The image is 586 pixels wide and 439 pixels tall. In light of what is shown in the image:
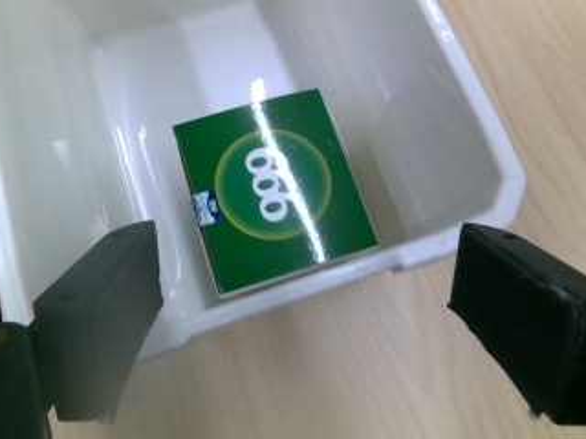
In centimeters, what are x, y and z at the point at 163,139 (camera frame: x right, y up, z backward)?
(-9.0, 5.6, -27.2)

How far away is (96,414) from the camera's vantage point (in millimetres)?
67

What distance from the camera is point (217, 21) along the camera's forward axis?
0.295 m

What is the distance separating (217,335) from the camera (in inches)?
9.63

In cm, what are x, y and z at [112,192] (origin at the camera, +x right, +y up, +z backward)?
(-11.1, 1.6, -23.8)

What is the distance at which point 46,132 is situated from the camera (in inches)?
7.17

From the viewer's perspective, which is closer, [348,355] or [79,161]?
[79,161]

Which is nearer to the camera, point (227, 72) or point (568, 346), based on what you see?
point (568, 346)

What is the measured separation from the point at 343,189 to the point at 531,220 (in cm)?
16.1

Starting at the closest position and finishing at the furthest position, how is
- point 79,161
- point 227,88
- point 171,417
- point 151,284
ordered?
point 151,284, point 79,161, point 171,417, point 227,88

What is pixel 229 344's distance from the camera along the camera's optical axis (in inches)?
9.59

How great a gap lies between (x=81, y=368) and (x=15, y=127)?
13.7 cm

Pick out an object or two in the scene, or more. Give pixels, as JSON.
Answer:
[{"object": "open white rectangular plastic bin", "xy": [467, 138]}]

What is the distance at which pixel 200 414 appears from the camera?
0.767 feet

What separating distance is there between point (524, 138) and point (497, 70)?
0.180 ft

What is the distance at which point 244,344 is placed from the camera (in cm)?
24.4

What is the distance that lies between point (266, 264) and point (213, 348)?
101 millimetres

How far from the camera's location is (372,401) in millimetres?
239
